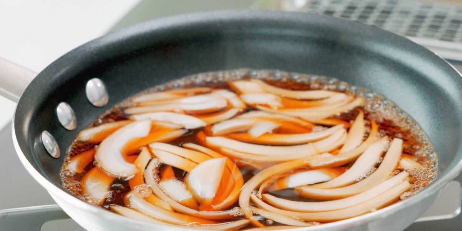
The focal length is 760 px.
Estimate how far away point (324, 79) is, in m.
0.438
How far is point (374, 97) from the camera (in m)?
0.419
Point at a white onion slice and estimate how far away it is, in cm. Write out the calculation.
Position in the image: (338, 201)
Edge pixels: (270, 210), (405, 179)
Size in pixels = √((405 − 270)² + (210 − 179)²) = 139 px
Physical size ≈ 6.1 cm
Distance from the camera = focal length × physical size / size in pixels = 760 × 6.1 / 139 = 33.4 cm
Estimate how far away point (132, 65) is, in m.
0.423
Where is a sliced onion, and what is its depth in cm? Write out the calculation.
Position in the image: (346, 211)
Edge pixels: (259, 205), (409, 187)
Size in pixels = √((409 − 259)² + (205 − 187)²) = 151 px
Physical size ≈ 6.5 cm
Distance from the camera = focal length × physical size / size in pixels = 760 × 6.5 / 151 = 32.7 cm
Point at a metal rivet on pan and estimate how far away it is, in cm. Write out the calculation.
Position in the image: (96, 92)
Edge pixels: (91, 79), (102, 106)
Size in pixels = √((102 − 91)² + (106 − 79)²) = 29 px
Physical size ≈ 1.6 cm
Distance from the camera = focal length × physical size / size in pixels = 760 × 1.6 / 29 = 41.9 cm
